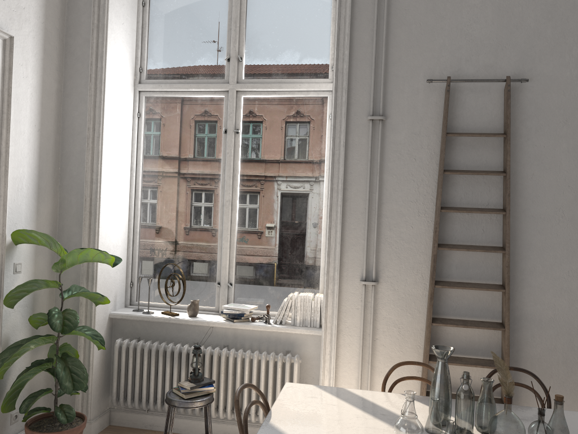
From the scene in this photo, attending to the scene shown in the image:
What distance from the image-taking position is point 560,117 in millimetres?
3345

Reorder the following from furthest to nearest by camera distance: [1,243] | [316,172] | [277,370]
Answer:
[316,172], [277,370], [1,243]

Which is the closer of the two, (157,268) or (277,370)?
(277,370)

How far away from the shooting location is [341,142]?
11.7 ft

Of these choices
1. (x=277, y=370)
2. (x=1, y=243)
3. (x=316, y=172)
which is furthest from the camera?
(x=316, y=172)

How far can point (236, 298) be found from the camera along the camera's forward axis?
426 centimetres

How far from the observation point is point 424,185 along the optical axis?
11.5ft

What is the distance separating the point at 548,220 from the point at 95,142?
3.37 metres

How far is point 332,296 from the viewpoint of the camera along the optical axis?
359 centimetres

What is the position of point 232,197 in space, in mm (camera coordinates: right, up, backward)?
(-481, 202, -4245)

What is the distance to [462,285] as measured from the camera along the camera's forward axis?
337cm

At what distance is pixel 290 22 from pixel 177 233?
2.02 meters

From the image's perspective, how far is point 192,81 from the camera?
431 cm

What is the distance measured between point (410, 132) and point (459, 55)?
24.3 inches

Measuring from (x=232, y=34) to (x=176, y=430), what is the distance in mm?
3307

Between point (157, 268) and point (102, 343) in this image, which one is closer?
point (102, 343)

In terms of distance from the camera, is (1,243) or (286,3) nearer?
(1,243)

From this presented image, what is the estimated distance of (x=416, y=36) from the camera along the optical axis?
3.51m

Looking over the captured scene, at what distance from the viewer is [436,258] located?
3377mm

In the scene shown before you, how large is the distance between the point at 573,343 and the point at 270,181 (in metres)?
2.51

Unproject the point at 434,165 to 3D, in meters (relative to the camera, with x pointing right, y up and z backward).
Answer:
(1.01, 0.39, -3.49)

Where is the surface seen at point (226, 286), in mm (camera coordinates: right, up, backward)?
(-526, -552, -4225)

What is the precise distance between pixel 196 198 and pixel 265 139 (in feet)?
2.57
